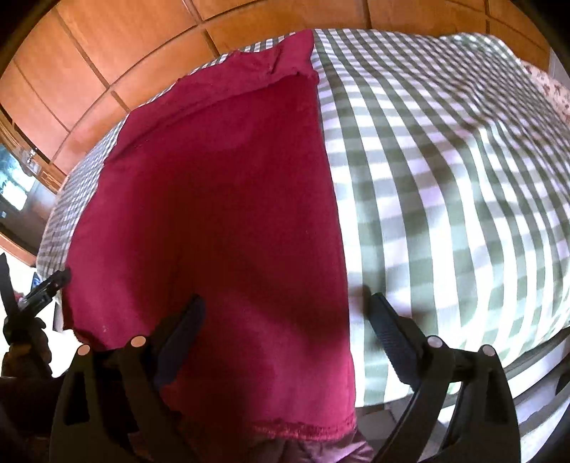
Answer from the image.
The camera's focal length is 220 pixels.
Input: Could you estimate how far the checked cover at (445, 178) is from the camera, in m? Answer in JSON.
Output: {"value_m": 0.111}
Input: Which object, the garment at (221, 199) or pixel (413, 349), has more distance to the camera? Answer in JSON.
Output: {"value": "garment at (221, 199)"}
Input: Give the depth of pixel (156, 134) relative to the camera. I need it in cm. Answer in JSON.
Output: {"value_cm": 25.7}
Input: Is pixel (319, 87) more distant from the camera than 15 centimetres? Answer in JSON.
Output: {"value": true}
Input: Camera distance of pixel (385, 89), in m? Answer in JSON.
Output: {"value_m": 0.177}
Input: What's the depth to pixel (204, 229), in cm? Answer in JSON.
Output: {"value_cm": 14.8}
